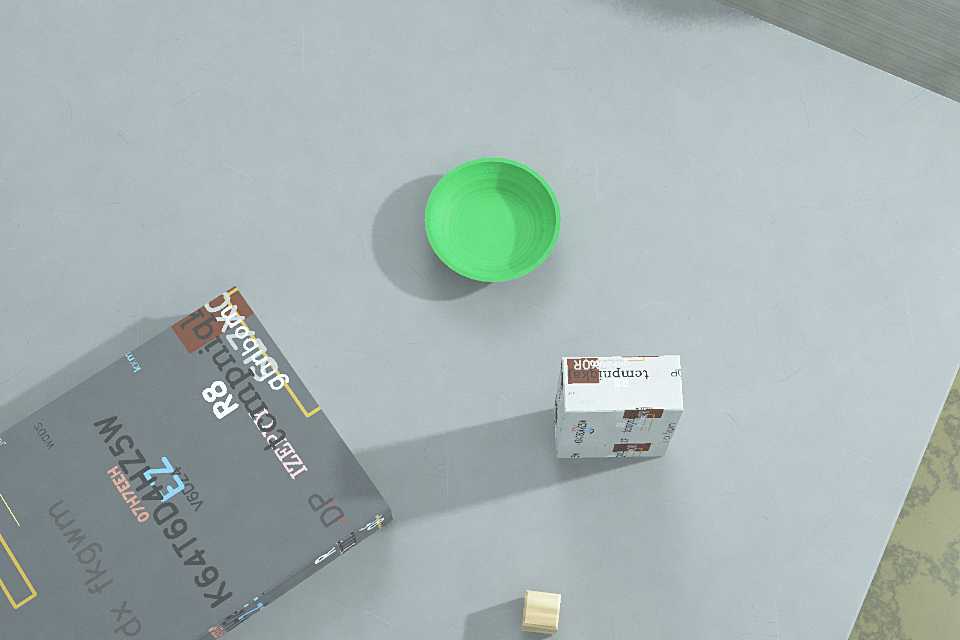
distance camera to the block @ (541,612): 92.3 cm
proximity winner the bowl @ (492,219) vs the box @ (617,406): the box
depth to the point at (67,12): 108.2 cm
the point at (830,295) depth (from camera): 101.3 cm
